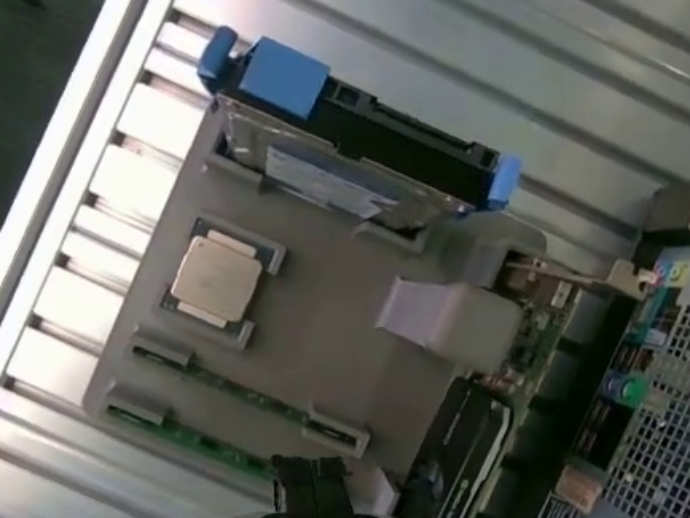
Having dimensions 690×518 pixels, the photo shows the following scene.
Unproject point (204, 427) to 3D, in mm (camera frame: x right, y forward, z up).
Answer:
(-83, 360, -99)

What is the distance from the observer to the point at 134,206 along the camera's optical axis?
0.36 m

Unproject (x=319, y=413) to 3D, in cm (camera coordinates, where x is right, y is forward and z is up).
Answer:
(-1.5, 35.5, -8.8)

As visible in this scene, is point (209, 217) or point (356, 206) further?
point (209, 217)

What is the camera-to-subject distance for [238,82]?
21.9 centimetres

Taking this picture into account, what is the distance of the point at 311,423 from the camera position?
35.1 cm

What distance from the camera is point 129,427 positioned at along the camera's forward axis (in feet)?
1.19

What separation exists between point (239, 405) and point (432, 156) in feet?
0.67

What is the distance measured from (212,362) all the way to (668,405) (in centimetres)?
24.0

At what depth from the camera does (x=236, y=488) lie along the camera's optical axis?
0.37m

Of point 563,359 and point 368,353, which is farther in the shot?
point 563,359

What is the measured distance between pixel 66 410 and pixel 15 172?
37.93 inches

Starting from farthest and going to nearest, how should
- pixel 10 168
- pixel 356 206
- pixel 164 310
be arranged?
1. pixel 10 168
2. pixel 164 310
3. pixel 356 206

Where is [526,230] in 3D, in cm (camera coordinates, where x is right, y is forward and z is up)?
(10.8, 39.0, 1.7)

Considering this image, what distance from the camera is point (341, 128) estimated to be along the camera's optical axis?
0.22 metres

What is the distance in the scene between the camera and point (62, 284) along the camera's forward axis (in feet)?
1.18

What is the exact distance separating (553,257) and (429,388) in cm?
11.1

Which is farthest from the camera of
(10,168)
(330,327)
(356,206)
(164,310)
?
(10,168)

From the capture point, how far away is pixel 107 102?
363 millimetres

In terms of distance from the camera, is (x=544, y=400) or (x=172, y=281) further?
(x=544, y=400)

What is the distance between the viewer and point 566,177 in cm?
40.0

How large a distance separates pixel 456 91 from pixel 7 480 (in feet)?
1.18

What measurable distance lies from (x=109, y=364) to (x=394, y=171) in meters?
0.22
